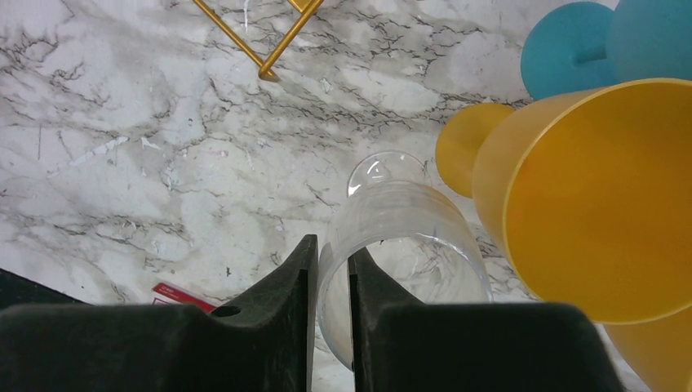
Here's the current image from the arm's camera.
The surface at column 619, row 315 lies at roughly 5 in from the camera.
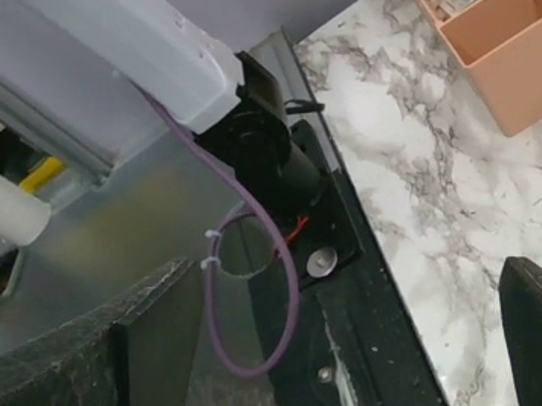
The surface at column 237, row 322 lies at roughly 24 in from the camera.
